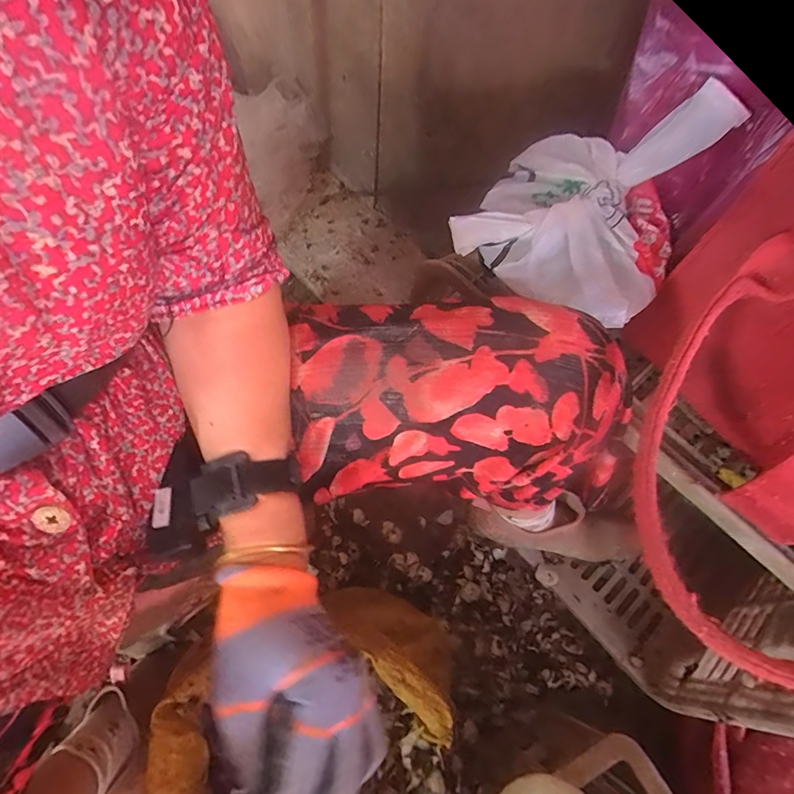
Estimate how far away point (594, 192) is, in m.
0.286
